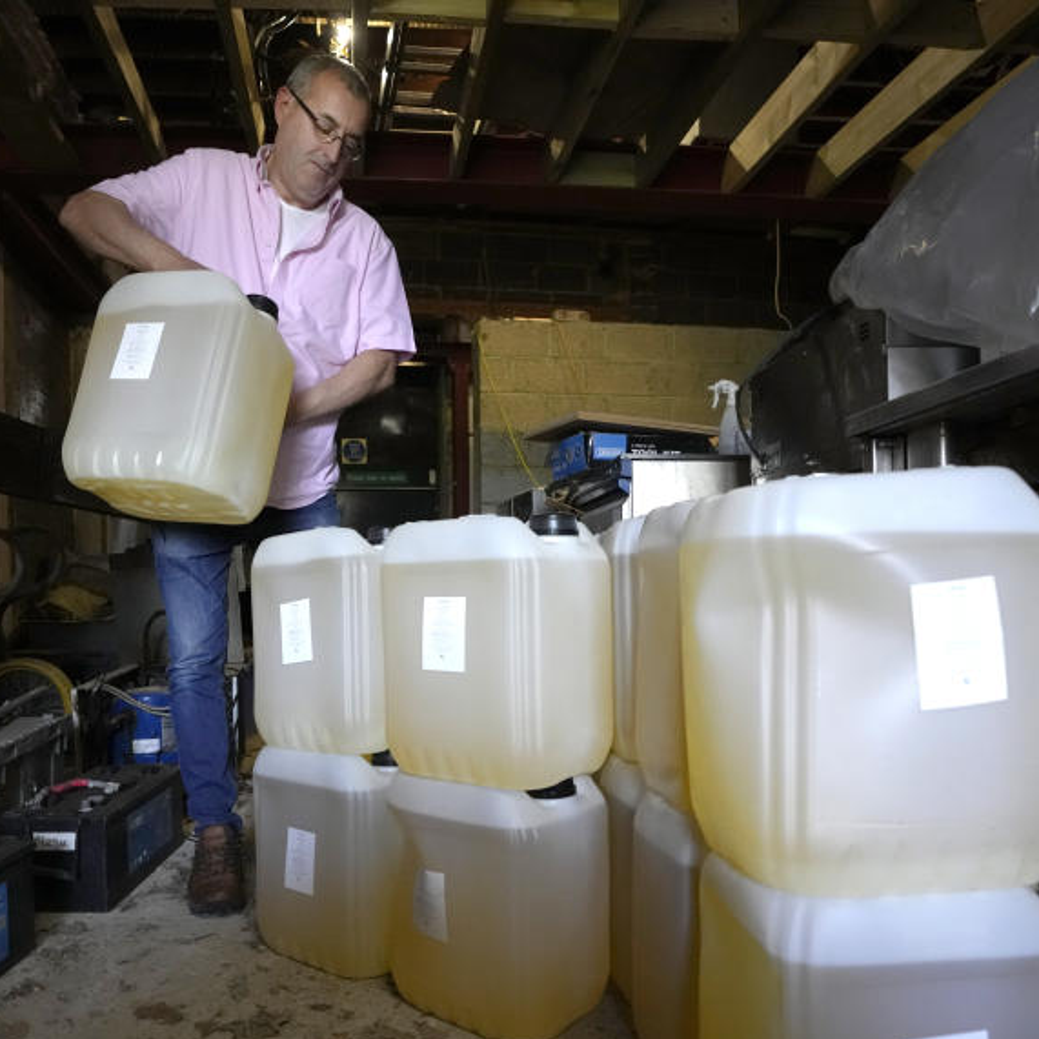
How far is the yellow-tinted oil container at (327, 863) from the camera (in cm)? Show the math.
Edge pixels: (325, 754), (325, 972)
Actual size ≈ 34.5 cm
Size in pixels = 972 − 754 = 218 px
Focal length ≈ 820 px
Depth = focal length × actual size ÷ size in pixels = 820 × 34.5 ÷ 218 = 129.8 cm
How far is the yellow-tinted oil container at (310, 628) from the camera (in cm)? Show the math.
Edge pixels: (316, 528), (322, 754)
Actual size ≈ 35.7 cm
Size in pixels = √((322 − 316)² + (754 − 528)²) = 226 px
Depth = focal length × actual size ÷ size in pixels = 820 × 35.7 ÷ 226 = 129.5 cm
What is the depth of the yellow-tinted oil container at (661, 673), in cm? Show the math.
Edge pixels: (667, 505), (659, 795)
Actual size ≈ 36.2 cm
Size in pixels = √((667 − 659)² + (795 − 505)²) = 290 px
Depth = focal length × actual size ÷ size in pixels = 820 × 36.2 ÷ 290 = 102.4 cm
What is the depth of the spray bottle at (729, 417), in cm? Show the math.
Edge pixels: (721, 379), (734, 455)
Actual size ≈ 26.2 cm
Size in pixels = √((734 − 721)² + (455 − 379)²) = 77 px
Depth = focal length × actual size ÷ size in pixels = 820 × 26.2 ÷ 77 = 279.0 cm
